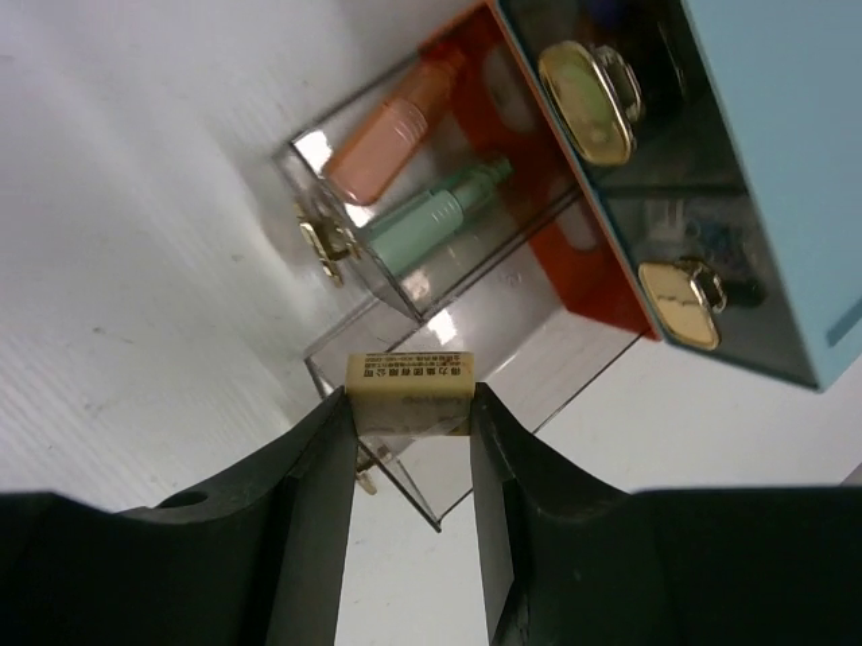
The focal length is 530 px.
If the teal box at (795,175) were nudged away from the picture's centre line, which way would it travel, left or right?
right
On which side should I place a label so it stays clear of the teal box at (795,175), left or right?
left
